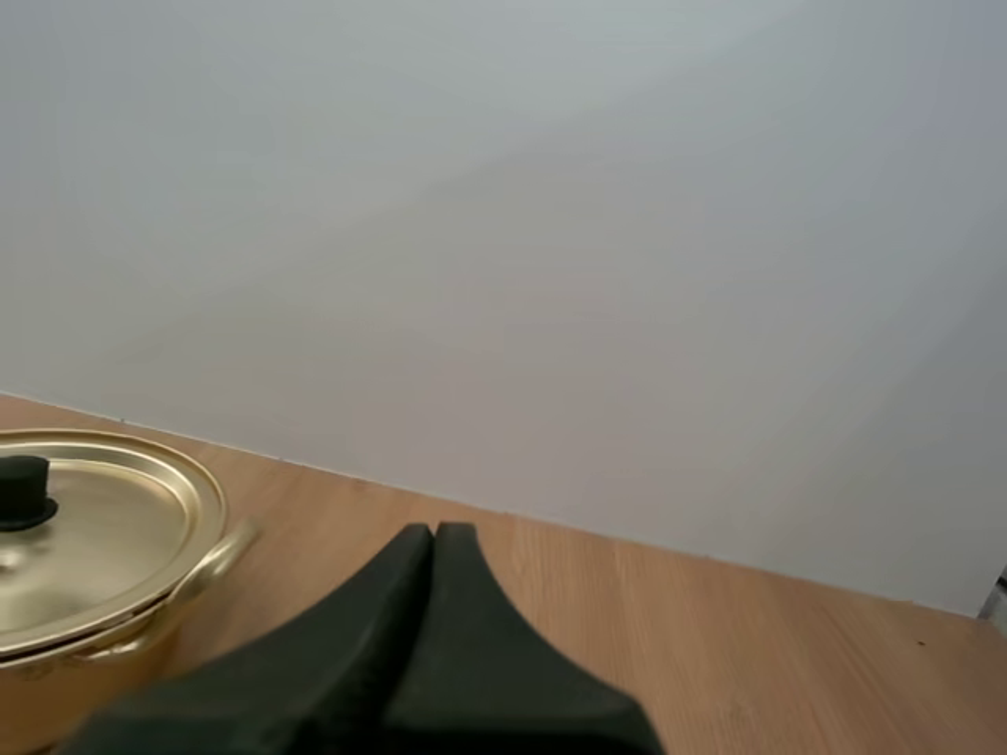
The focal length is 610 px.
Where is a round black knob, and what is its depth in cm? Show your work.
Location: (25, 507)
Edges: (29, 456), (29, 527)
Apparent size = 527 − 456 = 71 px
Actual size ≈ 3.0 cm
Distance from the camera = focal length × actual size ÷ apparent size = 610 × 3.0 ÷ 71 = 25.8 cm
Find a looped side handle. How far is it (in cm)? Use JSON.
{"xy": [225, 554], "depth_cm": 24.8}
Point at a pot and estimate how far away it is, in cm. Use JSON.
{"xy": [114, 541], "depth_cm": 26.9}
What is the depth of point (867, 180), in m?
0.413
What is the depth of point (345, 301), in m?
0.462
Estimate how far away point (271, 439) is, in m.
0.504
